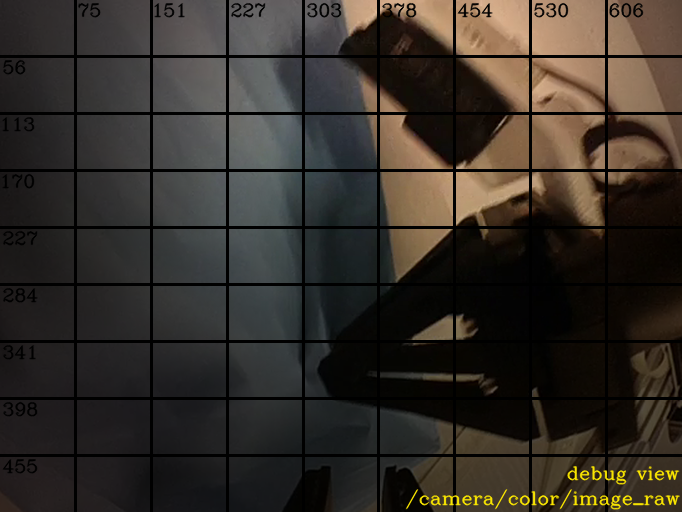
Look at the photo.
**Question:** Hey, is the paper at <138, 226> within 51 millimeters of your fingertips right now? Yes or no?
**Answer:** no

